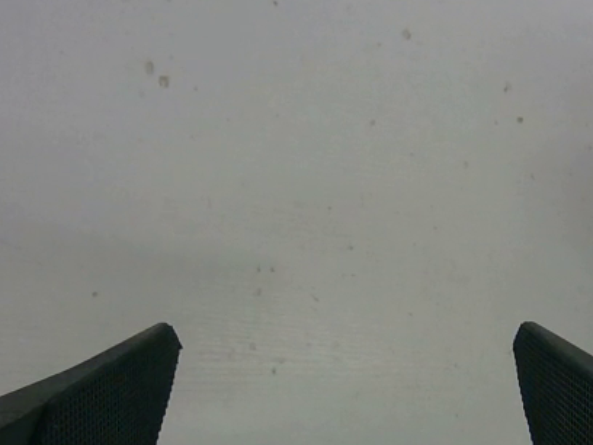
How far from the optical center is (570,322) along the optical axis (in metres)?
0.382

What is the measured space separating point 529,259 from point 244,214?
0.205 metres

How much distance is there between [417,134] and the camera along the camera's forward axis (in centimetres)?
39.5

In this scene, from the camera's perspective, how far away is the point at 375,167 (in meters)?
0.376

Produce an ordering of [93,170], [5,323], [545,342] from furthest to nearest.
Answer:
[93,170] → [5,323] → [545,342]

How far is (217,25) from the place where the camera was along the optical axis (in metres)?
0.376

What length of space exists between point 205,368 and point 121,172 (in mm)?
117

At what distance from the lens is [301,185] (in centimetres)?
35.6

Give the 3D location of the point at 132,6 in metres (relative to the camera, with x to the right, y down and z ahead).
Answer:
(-0.096, -0.127, 0.363)

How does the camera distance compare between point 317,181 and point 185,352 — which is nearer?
point 185,352

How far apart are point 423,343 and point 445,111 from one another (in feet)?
0.562

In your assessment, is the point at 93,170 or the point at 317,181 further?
the point at 317,181

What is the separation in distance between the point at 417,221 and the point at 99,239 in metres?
0.193

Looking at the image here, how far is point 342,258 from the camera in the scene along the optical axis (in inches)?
13.69

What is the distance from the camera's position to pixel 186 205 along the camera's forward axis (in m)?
0.331

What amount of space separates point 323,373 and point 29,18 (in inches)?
10.07

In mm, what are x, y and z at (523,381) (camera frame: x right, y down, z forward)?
(55, 38, 128)

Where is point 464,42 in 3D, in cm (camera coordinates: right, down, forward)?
(12.9, -13.8, 43.5)

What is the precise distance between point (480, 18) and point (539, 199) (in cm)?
15.4

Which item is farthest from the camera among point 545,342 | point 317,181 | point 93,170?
point 317,181

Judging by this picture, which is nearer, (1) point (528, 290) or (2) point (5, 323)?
(2) point (5, 323)

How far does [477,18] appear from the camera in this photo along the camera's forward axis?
447mm

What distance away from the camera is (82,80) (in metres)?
0.339
